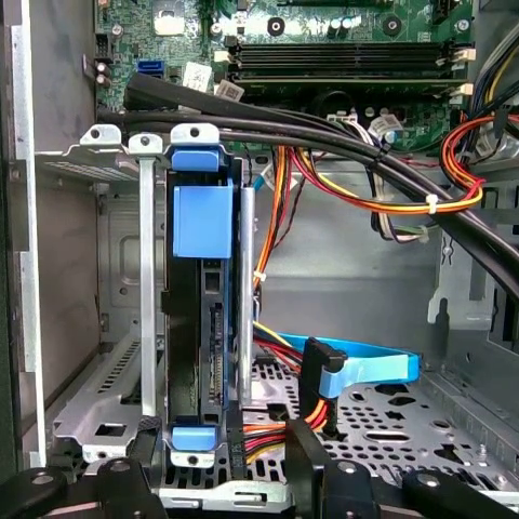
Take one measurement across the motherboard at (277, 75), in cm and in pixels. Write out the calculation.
True size ≈ 22.9 cm
Edges: (106, 75), (465, 75)
Size in pixels = 465 − 106 = 359 px
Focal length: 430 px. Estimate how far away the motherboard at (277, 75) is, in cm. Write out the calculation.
Depth = focal length × true size ÷ size in pixels = 430 × 22.9 ÷ 359 = 27.4 cm
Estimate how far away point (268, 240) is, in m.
0.245
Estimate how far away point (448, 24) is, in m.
0.272
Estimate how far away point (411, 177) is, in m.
0.220
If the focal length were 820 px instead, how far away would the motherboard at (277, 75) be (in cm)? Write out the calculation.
Depth = focal length × true size ÷ size in pixels = 820 × 22.9 ÷ 359 = 52.3 cm
